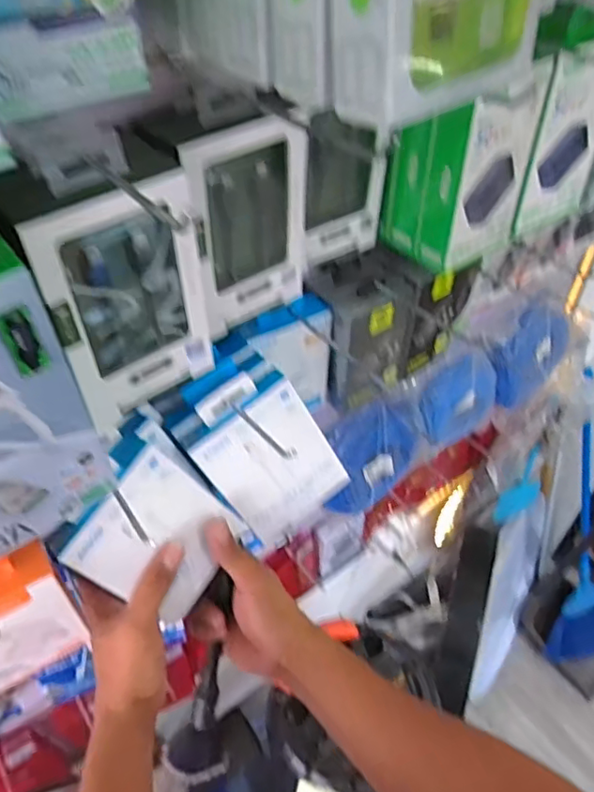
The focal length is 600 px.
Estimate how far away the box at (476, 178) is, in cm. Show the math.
Edges: (549, 58), (385, 243)
Real span: about 22.3 cm
Span in the image = sqrt((549 - 385)^2 + (243 - 58)^2) = 247 px
Depth = focal length * real span / span in the image = 600 * 22.3 / 247 = 54.2 cm
